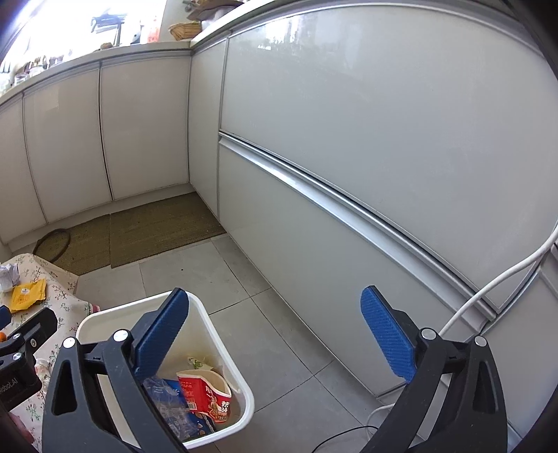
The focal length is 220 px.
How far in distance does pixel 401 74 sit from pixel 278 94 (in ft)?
0.759

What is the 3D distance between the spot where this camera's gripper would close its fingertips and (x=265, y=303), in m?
0.510

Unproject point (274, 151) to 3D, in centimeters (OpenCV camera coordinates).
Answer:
(0.0, -15.1, 39.2)

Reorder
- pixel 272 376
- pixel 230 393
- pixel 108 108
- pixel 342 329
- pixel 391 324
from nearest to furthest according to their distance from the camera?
pixel 391 324 → pixel 230 393 → pixel 342 329 → pixel 272 376 → pixel 108 108

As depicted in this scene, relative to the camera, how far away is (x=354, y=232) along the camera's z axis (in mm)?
288

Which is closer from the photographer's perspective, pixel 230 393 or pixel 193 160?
pixel 230 393

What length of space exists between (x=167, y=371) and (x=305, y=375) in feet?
1.072

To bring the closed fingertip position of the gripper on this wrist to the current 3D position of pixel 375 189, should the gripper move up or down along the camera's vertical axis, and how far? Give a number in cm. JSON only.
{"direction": "up", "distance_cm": 8.8}

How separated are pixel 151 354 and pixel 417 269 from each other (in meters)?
0.272

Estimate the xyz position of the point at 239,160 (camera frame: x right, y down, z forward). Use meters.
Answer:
(-0.088, -0.175, 0.513)

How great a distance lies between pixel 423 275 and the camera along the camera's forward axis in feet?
0.698

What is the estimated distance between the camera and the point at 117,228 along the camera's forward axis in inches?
30.11

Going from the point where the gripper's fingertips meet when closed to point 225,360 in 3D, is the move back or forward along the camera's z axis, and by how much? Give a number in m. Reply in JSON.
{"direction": "forward", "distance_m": 0.097}

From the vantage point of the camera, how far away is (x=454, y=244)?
174 millimetres

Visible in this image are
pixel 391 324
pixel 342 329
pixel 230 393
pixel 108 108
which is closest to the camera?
pixel 391 324

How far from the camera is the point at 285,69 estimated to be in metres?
0.301

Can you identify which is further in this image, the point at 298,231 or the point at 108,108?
the point at 108,108

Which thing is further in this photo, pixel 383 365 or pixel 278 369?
pixel 278 369

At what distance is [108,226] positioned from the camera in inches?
30.09

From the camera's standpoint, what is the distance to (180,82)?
684 millimetres

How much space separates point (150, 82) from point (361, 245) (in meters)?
0.939

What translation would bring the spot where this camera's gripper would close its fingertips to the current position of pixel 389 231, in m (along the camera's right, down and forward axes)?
(0.140, -0.035, 0.111)

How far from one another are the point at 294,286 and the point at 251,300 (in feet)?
0.665

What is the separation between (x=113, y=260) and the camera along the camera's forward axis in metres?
0.628

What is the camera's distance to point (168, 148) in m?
0.834

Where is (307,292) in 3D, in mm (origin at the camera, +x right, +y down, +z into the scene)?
(65, 126, 424)

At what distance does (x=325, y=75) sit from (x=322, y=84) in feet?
0.052
